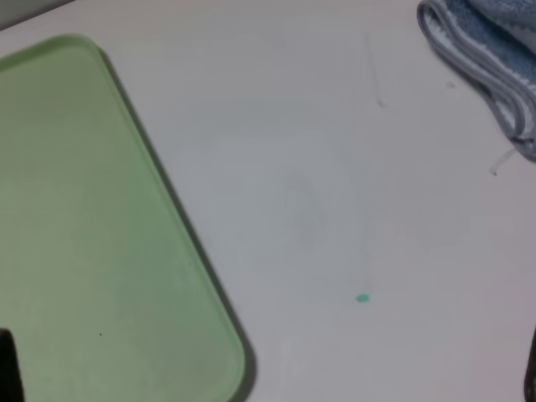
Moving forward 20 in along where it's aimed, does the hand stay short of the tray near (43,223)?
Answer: no
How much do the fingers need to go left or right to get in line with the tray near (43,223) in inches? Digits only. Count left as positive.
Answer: 6.4
